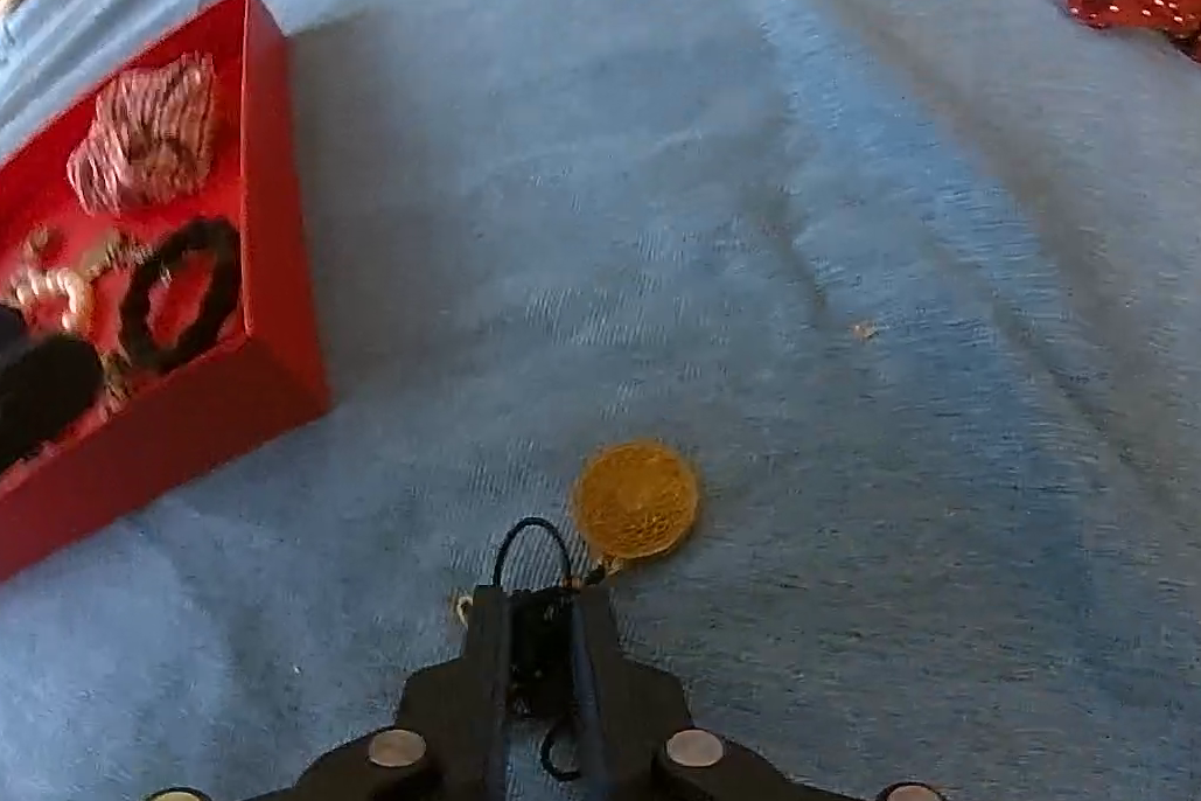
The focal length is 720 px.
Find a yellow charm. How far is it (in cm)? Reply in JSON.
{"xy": [636, 493], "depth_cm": 14.0}
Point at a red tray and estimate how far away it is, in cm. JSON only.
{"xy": [260, 382], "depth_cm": 16.4}
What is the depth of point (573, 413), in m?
0.16
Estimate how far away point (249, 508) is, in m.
0.17
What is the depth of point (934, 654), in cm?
10.7
